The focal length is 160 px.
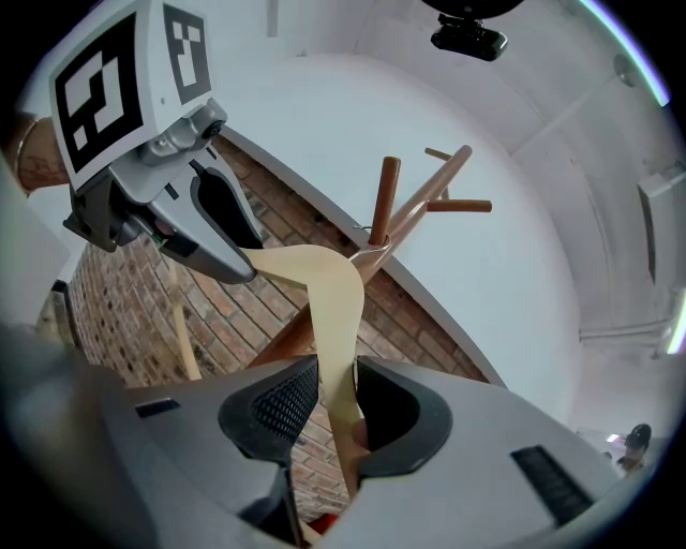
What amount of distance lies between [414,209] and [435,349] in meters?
0.471

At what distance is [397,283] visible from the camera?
0.487 meters

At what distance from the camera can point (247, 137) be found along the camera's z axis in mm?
374

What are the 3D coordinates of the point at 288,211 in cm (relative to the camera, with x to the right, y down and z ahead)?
(-17.7, -20.4, 49.7)

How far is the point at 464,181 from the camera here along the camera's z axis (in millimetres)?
450

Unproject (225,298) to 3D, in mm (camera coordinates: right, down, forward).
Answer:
(-347, 73, 416)

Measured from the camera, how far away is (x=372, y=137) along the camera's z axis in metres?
0.430

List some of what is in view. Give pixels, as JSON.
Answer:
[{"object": "hanger", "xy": [328, 288]}]

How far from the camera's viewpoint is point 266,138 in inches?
15.03

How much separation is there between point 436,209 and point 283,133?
508mm

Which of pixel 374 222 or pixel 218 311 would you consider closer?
pixel 374 222

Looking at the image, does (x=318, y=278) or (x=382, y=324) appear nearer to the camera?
(x=318, y=278)

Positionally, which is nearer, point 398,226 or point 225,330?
point 398,226

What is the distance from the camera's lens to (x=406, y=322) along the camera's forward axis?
1.537 feet

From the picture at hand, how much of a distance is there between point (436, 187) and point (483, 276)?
0.362 meters

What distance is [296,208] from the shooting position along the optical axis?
0.503 m

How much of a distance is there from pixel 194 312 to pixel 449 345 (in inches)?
32.58

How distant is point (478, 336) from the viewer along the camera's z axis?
36.7cm
